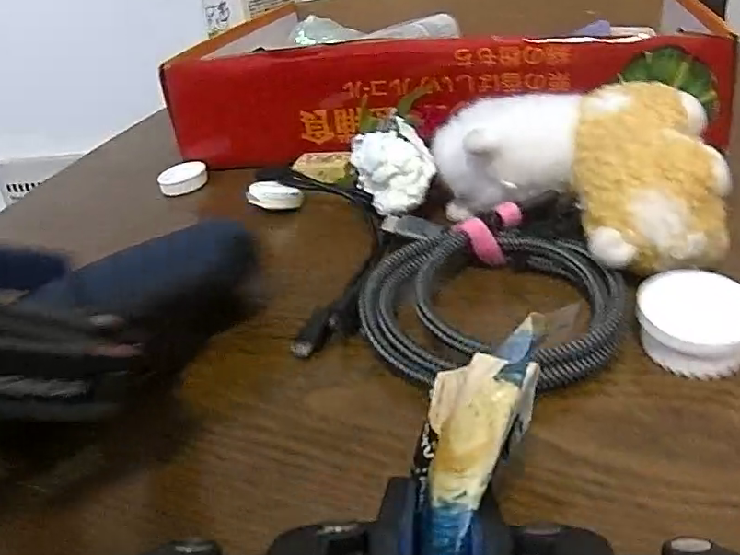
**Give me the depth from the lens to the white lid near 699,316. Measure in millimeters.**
It's roughly 206 millimeters from the lens.

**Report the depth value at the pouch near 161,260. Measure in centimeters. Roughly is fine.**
That's 23 centimeters.

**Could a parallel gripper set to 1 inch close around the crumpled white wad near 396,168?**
No.

